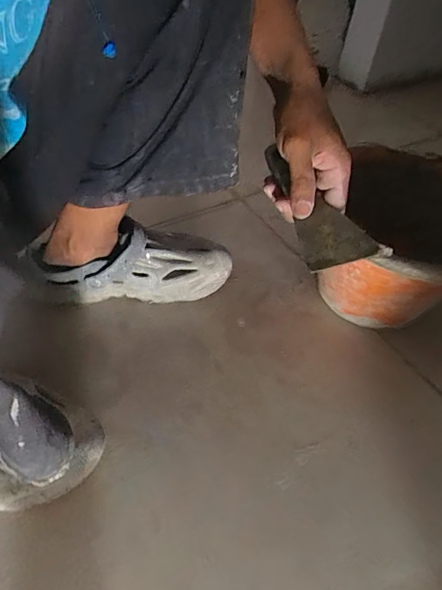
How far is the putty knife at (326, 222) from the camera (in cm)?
37.9
